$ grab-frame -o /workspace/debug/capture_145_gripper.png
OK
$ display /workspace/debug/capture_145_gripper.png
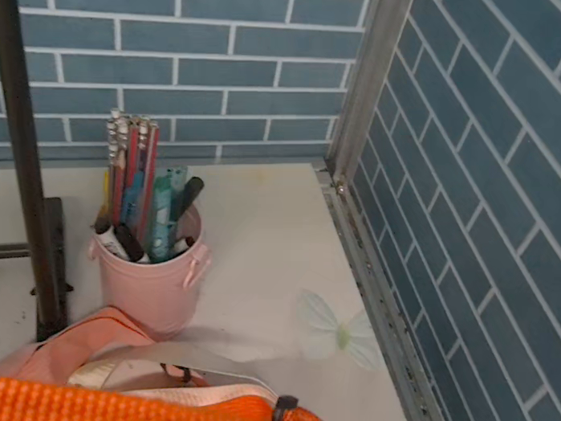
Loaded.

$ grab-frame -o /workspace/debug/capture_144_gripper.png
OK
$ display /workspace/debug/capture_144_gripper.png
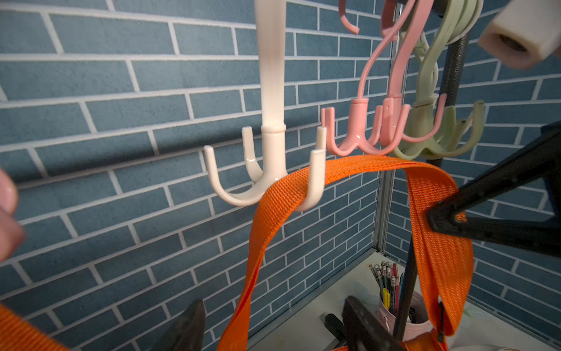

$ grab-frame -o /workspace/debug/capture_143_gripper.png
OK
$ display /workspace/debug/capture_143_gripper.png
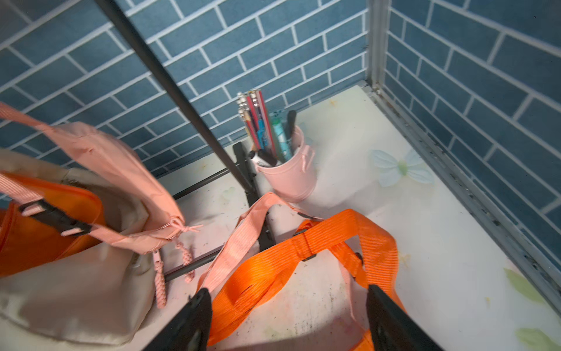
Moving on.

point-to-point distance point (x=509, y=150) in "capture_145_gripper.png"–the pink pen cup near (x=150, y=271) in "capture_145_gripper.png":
336 mm
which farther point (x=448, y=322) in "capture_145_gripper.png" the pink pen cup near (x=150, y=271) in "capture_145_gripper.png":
point (x=448, y=322) in "capture_145_gripper.png"
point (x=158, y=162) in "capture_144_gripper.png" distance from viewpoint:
303 mm
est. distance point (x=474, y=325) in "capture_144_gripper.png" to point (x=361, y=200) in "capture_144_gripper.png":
380 mm
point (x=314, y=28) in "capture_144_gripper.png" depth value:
387 mm
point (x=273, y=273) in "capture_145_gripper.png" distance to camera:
629 mm
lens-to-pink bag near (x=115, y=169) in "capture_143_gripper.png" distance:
338 mm
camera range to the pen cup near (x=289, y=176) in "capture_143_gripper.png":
333 mm
